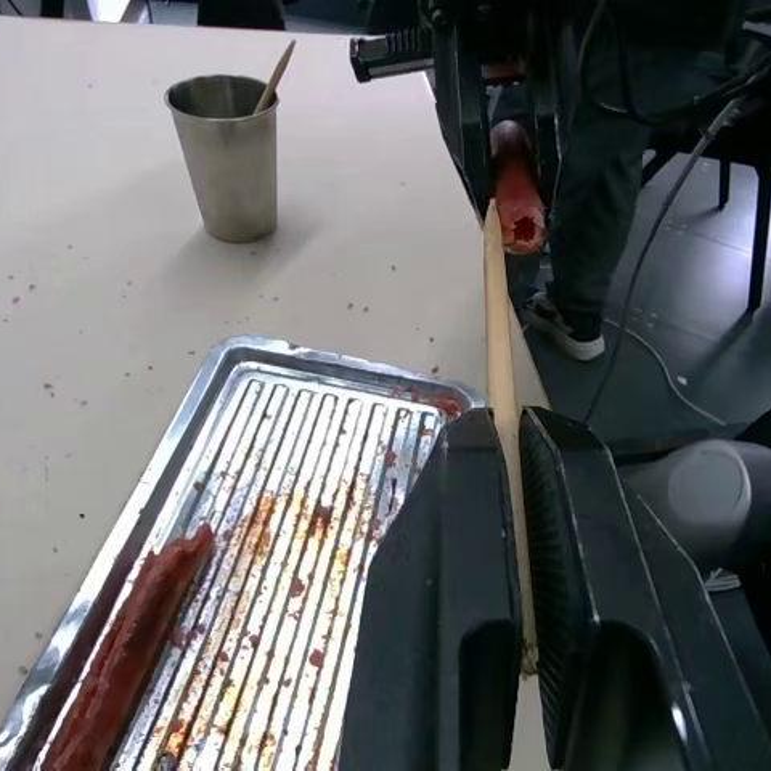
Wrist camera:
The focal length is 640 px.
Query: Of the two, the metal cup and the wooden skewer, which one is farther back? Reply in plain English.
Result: Farther: the metal cup
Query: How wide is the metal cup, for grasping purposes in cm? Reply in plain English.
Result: About 5.3 cm, judging by the image.
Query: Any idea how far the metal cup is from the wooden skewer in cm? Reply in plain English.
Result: Around 30.2 cm, point to point.
